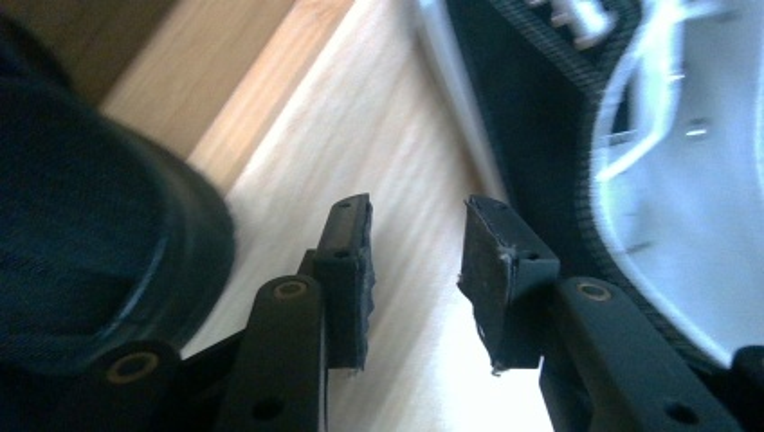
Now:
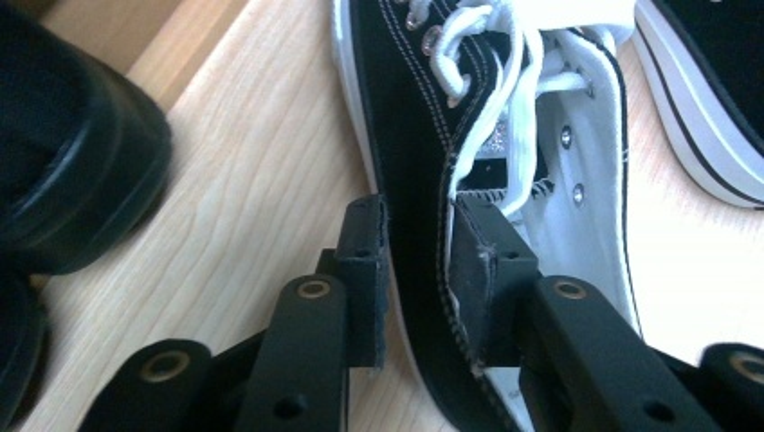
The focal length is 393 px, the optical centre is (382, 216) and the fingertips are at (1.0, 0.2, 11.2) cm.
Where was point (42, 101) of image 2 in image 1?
[121, 234]
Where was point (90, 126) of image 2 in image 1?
[165, 246]
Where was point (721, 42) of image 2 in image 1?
out of view
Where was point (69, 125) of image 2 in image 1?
[144, 249]
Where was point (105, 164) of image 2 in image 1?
[177, 281]
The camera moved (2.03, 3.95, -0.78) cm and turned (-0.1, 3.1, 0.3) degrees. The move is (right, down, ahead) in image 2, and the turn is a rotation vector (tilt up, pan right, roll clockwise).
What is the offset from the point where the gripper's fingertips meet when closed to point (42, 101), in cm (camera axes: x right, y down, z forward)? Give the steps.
Same point in image 1: (121, 234)
Lens distortion: small
Corrected for the turn = (121, 234) rotated by (0.1, -3.1, -0.3) degrees = (89, 235)
Disparity in y = 235 − 101 = 134 px
Pixels from centre = 235 − 216 = 19 px
Depth = (focal length × move down − pixels from centre × move ahead) / disparity = (393 × 3.95 − 19 × (-0.78)) / 134 = (1552.35 − (-14.82)) / 134 = 1567.17 / 134 = 11.7 cm
Right of the camera ≈ -10.3 cm
Down from the camera ≈ -3.4 cm
From the fingertips = (right, down, depth) − fingertips = (-10.3, -3.4, 11.7) − (1.0, 0.2, 11.2) = (-11.3, -3.6, 0.5) cm
Would closing now pinch that exact spot? no
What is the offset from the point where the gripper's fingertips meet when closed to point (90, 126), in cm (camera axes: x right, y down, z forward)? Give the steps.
Same point in image 1: (165, 246)
Lens distortion: small
Corrected for the turn = (165, 246) rotated by (0.1, -3.1, -0.3) degrees = (137, 247)
Disparity in y = 247 − 126 = 121 px
Pixels from centre = 247 − 216 = 31 px
Depth = (focal length × move down − pixels from centre × move ahead) / disparity = (393 × 3.95 − 31 × (-0.78)) / 121 = (1552.35 − (-24.18)) / 121 = 1576.53 / 121 = 13.0 cm
Right of the camera = (x − centre x) × depth / focal length = (90 − 382) × 13.0 / 393 = -9.7 cm
Down from the camera = (y − centre y) × depth / focal length = (126 − 216) × 13.0 / 393 = -3.0 cm
From the fingertips = (right, down, depth) − fingertips = (-9.7, -3.0, 13.0) − (1.0, 0.2, 11.2) = (-10.7, -3.2, 1.8) cm
Would closing now pinch that exact spot? no
